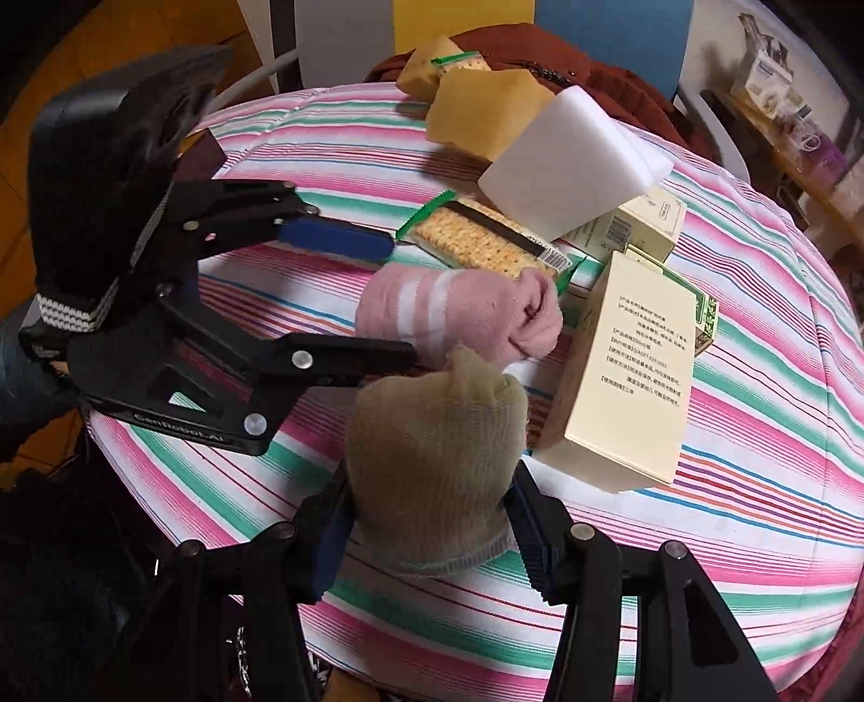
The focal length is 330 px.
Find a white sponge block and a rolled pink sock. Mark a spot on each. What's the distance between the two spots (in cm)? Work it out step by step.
White sponge block: pixel (573, 162), depth ~ 13.2 cm
Rolled pink sock: pixel (459, 314), depth ~ 15.1 cm
Difference across the image ~ 10.0 cm
Depth difference = 15.1 - 13.2 = 1.9 cm
Straight-line distance = sqrt(difference across the image**2 + depth difference**2) = sqrt(10.0**2 + 1.9**2) = 10.2 cm
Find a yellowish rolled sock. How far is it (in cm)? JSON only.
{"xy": [432, 465], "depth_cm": 9.4}
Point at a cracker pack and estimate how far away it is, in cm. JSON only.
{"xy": [481, 243], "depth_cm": 19.6}
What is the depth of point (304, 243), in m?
0.168
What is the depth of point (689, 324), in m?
0.129
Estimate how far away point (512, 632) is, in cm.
13.4
